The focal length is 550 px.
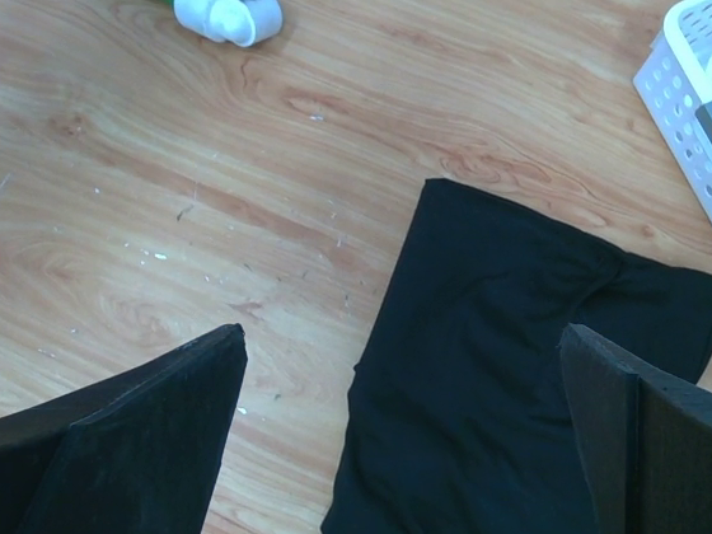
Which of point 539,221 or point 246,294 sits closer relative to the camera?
point 539,221

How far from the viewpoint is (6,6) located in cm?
45.6

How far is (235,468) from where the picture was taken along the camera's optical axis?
1.260 ft

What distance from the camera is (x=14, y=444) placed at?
0.246ft

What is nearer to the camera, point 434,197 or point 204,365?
point 204,365

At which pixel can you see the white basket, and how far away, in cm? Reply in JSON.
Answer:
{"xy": [703, 130], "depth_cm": 31.5}

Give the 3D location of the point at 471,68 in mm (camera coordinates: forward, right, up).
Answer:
(410, 89, 153)

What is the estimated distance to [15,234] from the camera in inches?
16.80

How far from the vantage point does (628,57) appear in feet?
1.308

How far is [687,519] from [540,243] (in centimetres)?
31.2

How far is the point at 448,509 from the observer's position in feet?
1.109

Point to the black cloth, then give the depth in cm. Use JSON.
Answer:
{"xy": [500, 371], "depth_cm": 35.2}

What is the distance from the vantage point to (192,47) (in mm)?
436

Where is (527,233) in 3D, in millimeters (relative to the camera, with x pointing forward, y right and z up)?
(371, 120, 24)

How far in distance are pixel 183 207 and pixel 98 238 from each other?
65 millimetres

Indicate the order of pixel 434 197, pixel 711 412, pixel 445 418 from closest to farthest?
1. pixel 711 412
2. pixel 445 418
3. pixel 434 197

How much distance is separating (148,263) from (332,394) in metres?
0.163

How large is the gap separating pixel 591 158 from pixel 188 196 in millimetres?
300

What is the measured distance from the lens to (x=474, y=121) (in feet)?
1.325
